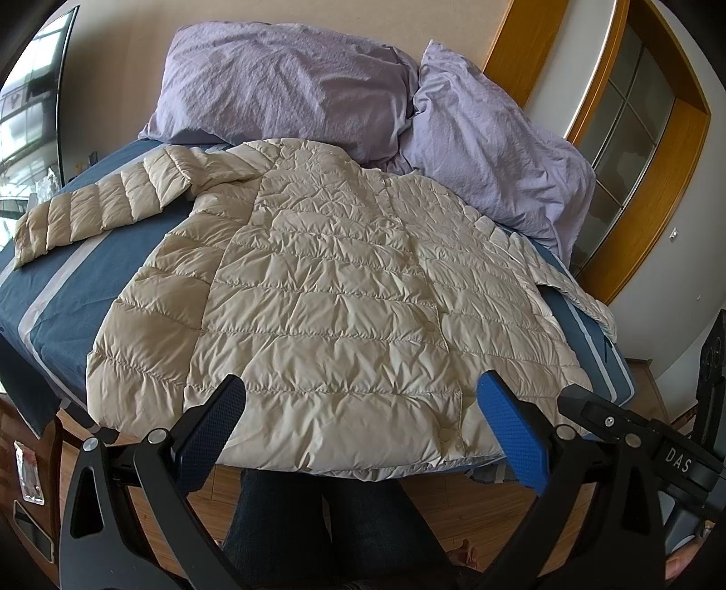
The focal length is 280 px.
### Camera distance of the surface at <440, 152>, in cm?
54.1 cm

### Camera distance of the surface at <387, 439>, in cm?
16.4 cm

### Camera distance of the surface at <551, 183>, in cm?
56.6 cm

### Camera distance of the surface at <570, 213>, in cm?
62.4 cm

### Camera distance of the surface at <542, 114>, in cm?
57.3 cm

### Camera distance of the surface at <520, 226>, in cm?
63.7 cm

